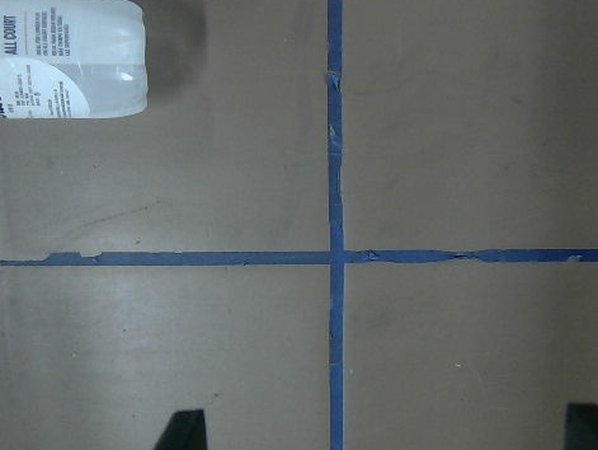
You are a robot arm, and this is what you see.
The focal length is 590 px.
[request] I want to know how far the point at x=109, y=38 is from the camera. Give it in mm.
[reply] 362 mm
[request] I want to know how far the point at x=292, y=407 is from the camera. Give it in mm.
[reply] 466 mm
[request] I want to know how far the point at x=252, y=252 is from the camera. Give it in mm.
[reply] 442 mm
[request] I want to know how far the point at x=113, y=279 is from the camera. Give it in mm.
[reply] 452 mm
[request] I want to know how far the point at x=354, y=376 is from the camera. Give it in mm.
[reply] 457 mm
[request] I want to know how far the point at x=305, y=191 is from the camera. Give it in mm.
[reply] 430 mm
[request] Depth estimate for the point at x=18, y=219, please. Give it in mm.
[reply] 447 mm
